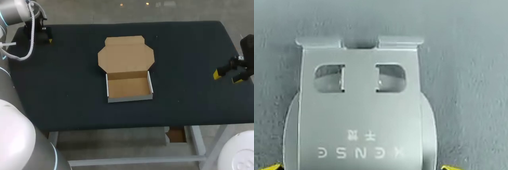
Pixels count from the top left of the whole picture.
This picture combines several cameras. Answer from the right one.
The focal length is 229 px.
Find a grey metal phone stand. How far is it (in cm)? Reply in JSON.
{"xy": [360, 142], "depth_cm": 10.1}
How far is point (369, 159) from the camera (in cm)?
10.0
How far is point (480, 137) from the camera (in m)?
0.119
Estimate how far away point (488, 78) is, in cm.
12.6
